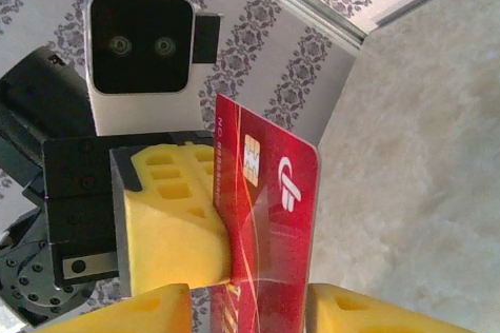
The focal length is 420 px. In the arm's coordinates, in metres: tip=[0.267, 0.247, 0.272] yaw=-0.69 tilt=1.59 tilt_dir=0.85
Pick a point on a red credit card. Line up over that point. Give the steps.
Red credit card: at (273, 228)
Spot straight below the gripper: (272, 315)
Gap right in the picture ≈ 0.016 m
Gap up in the picture ≈ 0.006 m
Picture right, in the arm's axes = (cos(yaw), sin(yaw)) = (cos(-0.69), sin(-0.69)) = (0.771, -0.637)
Picture up, in the arm's axes = (-sin(yaw), cos(yaw)) = (0.637, 0.771)
Move = gap right × picture right + gap up × picture up = 0.016 × (0.771, -0.637) + 0.006 × (0.637, 0.771) = (0.016, -0.006) m
Goal = tip + move = (0.267, 0.247) + (0.016, -0.006) = (0.283, 0.241) m
Distance to move = √(0.016² + (-0.006)²) = 0.017 m
Lined up before moving (within 0.02 m)? 0.017 < 0.02, so yes
